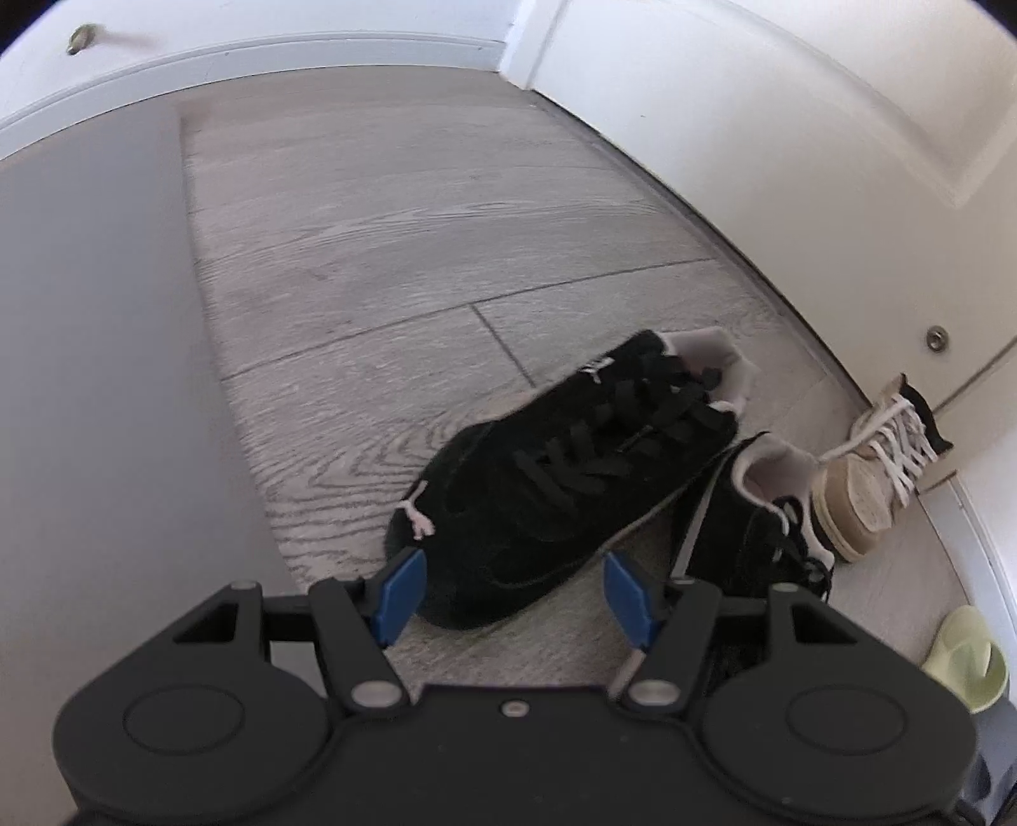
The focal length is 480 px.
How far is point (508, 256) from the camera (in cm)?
37.3
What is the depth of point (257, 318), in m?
0.263
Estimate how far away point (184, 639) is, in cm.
6.5
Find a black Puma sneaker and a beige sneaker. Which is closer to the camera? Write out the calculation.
Black Puma sneaker: pixel (527, 492), depth ≈ 20.8 cm
Beige sneaker: pixel (863, 483), depth ≈ 30.9 cm
Compare the depths: 20.8 < 30.9
Closer: black Puma sneaker
